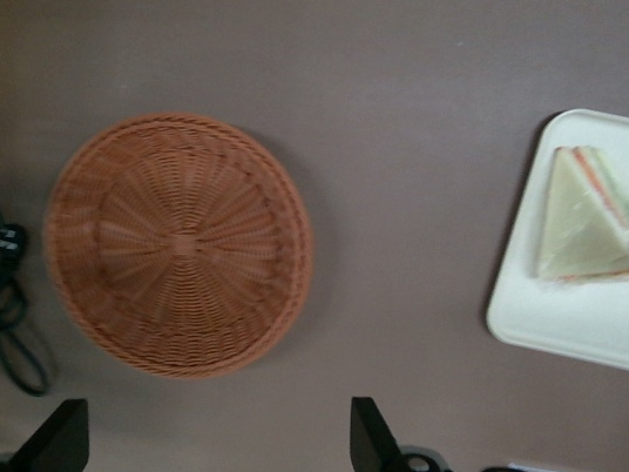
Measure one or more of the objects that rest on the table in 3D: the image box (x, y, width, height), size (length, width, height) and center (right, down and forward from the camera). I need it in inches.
- brown wicker basket: [45, 113, 267, 265]; [11.1, 11.0, 2.3]; [-5.8, 0.5, 19.9] in

